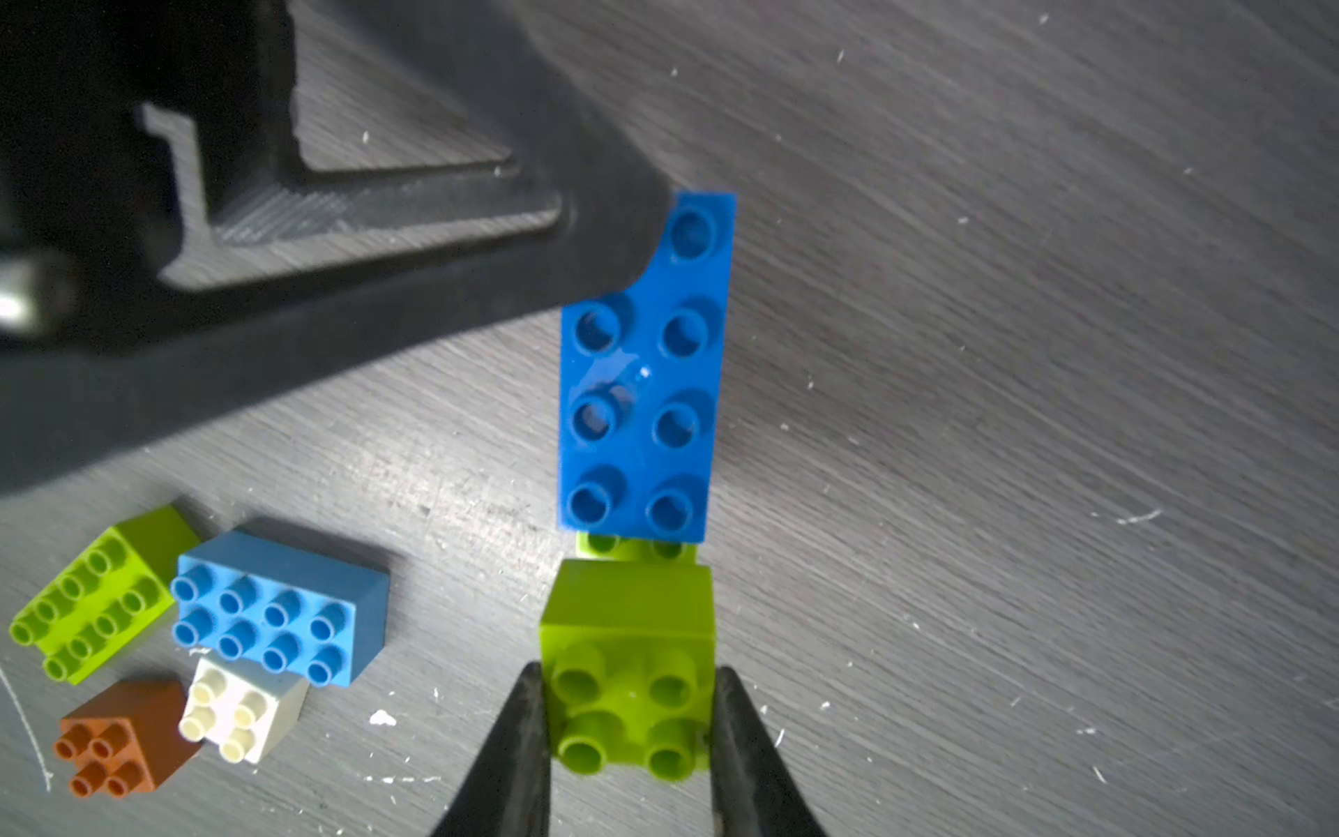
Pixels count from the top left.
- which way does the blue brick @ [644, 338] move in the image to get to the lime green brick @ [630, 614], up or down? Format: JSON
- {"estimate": "down"}
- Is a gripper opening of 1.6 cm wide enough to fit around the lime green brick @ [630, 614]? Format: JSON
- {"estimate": false}
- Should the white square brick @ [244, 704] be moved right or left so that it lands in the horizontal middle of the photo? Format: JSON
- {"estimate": "right"}
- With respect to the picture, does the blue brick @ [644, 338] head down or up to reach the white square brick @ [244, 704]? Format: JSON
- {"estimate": "down"}
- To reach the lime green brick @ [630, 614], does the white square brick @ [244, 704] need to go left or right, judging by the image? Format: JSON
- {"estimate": "right"}
